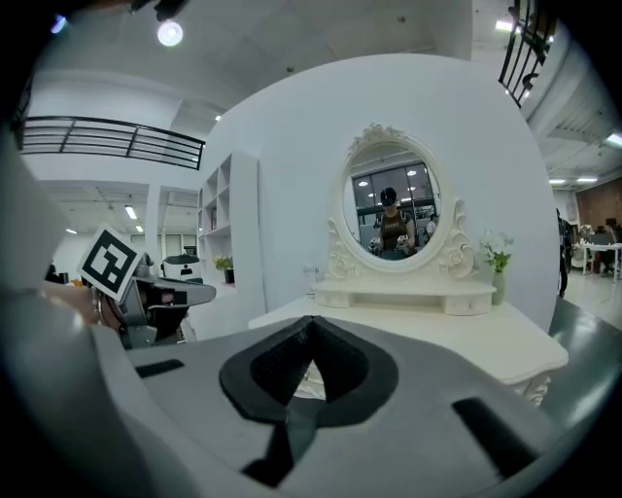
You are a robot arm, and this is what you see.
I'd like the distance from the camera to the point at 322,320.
Looks like 9.6 centimeters.
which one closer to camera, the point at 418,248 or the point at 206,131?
the point at 418,248
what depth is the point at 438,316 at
Close to 39.0 centimeters.
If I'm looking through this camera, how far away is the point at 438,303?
The depth is 45.9 centimeters.
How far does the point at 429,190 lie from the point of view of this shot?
Looks like 52.2 centimeters.
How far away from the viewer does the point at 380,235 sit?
Close to 65.3 centimeters.
